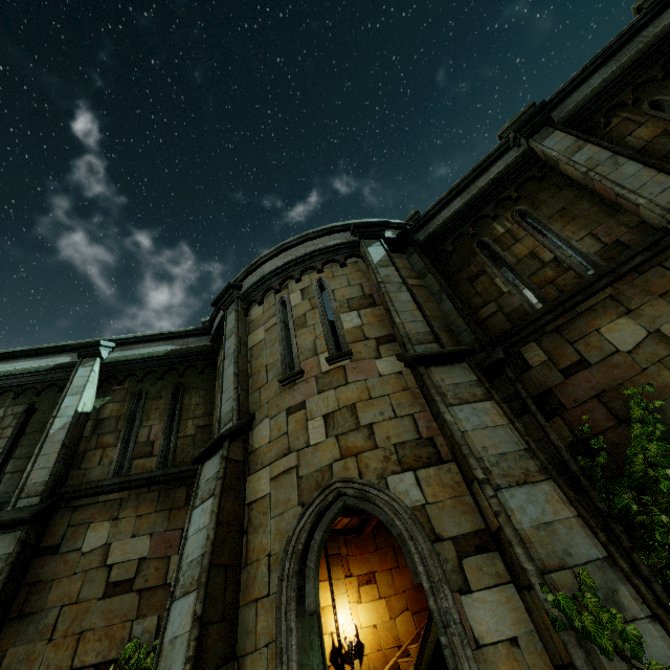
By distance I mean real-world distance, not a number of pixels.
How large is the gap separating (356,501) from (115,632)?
15.2ft

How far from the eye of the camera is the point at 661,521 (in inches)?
140

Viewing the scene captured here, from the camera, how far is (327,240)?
864 centimetres

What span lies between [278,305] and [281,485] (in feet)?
13.8

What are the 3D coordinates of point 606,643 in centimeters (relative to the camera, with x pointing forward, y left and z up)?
(260, -211, -239)

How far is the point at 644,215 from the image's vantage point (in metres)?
5.38

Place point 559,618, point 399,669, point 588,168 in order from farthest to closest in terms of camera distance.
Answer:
point 399,669
point 588,168
point 559,618

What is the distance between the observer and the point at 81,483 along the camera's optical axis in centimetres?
713

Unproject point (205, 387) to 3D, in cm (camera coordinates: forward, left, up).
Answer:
(912, 352, -144)

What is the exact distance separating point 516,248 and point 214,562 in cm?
766

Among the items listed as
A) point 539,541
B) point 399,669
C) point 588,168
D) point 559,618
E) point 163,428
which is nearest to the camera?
point 559,618

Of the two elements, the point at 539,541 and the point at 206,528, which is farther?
the point at 206,528

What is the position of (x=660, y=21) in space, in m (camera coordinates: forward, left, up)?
(6.68, -6.48, 6.25)

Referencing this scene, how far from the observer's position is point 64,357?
9.69 m

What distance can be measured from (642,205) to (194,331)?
419 inches

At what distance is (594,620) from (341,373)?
13.8 ft

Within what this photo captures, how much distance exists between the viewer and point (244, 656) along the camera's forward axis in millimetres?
3990

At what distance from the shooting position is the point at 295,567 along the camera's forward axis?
4.18 m

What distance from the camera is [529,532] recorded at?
130 inches

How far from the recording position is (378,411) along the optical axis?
5.30m

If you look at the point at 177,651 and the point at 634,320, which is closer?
the point at 177,651

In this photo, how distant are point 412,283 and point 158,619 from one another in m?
7.83
